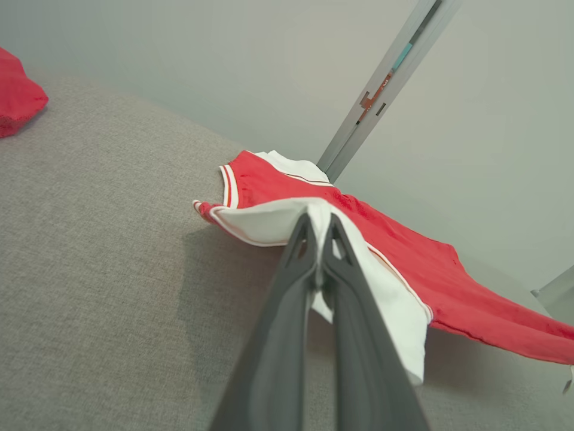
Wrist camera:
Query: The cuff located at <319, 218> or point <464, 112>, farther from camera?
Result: Point <464, 112> lies farther out.
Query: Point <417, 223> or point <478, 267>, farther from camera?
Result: Point <417, 223> lies farther out.
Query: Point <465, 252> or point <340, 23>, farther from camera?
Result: Point <465, 252> lies farther out.
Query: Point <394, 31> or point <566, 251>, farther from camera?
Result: Point <566, 251> lies farther out.
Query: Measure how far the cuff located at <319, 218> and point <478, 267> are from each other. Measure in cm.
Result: It's about 63.6 centimetres.
